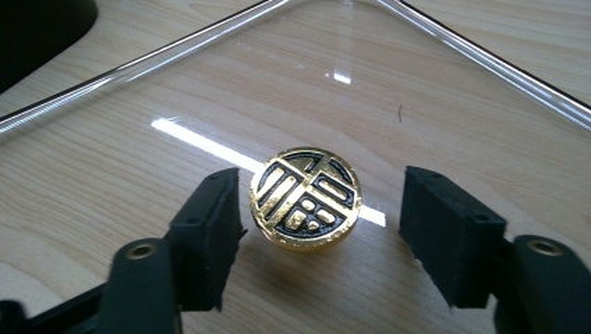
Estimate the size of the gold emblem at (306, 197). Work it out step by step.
Physical size ≈ 3.2 cm
Endpoints: (254, 215), (357, 181)
Size in the image = √((357 − 254)² + (215 − 181)²) = 108 px
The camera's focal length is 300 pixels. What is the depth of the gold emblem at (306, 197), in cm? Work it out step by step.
Distance = focal length × physical size / size in the image = 300 × 3.2 / 108 = 8.9 cm
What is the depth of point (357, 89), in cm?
15.0
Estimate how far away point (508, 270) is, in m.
0.062
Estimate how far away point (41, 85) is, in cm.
16.5
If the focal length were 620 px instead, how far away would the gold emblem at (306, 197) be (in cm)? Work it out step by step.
Distance = focal length × physical size / size in the image = 620 × 3.2 / 108 = 18.4 cm
